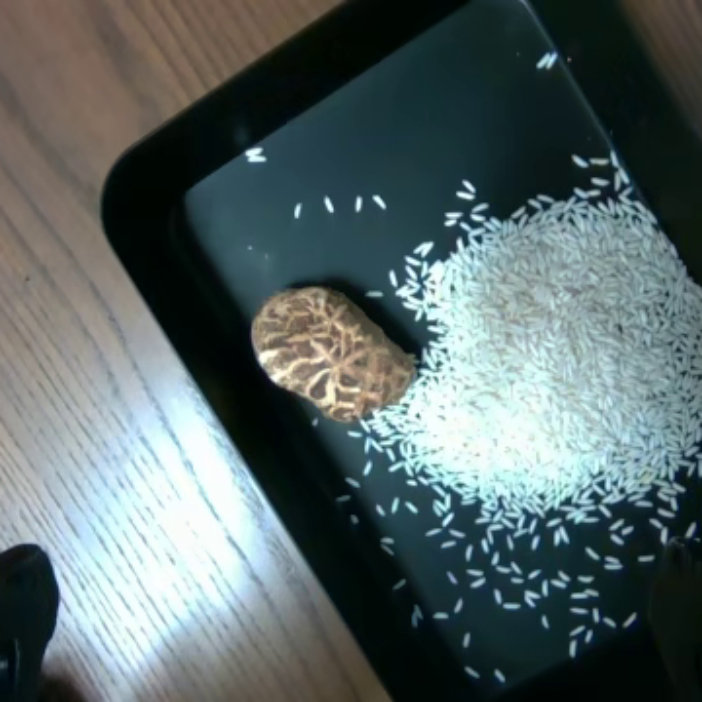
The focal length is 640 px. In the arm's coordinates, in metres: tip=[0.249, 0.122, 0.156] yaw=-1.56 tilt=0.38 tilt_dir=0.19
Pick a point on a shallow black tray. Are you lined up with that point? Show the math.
Shallow black tray: pixel (213, 244)
Where the gripper would land: (378, 408)
Offset right in the image ≈ -0.069 m
Offset up in the image ≈ 0.063 m
Image right, in the arm's axes = (cos(yaw), sin(yaw)) = (cos(-1.56), sin(-1.56)) = (0.011, -1.000)
Image up, in the arm's axes = (-sin(yaw), cos(yaw)) = (1.000, 0.011)
Move = offset right * image right + offset up * image up = -0.069 * (0.011, -1.000) + 0.063 * (1.000, 0.011) = (0.062, 0.070) m
New position = tip + move = (0.249, 0.122) + (0.062, 0.070) = (0.311, 0.192) m
Distance to move = sqrt(0.062^2 + 0.070^2) = 0.094 m
Lined up (within 0.02 m)? 0.094 >= 0.02, so no
